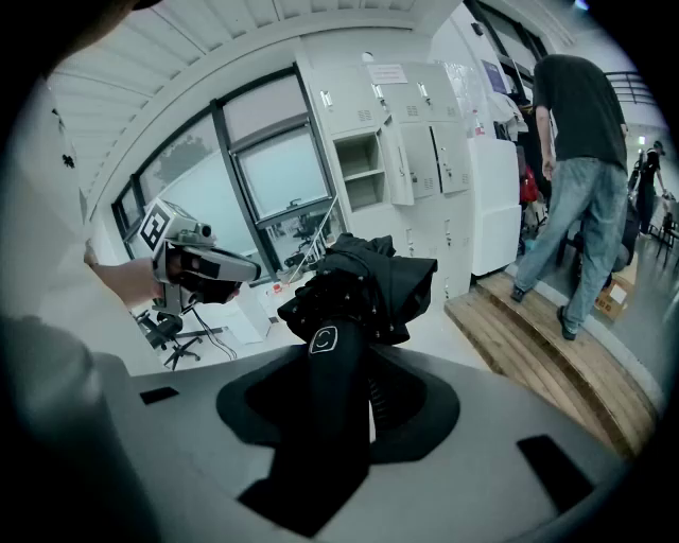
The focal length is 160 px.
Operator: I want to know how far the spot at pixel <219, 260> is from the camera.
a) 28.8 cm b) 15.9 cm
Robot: b
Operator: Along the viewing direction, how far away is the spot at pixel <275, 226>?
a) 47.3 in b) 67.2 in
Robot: b
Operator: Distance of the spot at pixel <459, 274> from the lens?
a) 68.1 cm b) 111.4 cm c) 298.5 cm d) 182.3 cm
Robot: b
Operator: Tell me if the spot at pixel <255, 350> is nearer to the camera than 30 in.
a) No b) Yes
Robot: a
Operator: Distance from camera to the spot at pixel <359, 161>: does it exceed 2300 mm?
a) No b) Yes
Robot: a
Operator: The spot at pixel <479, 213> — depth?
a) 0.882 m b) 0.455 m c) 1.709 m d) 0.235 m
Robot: a
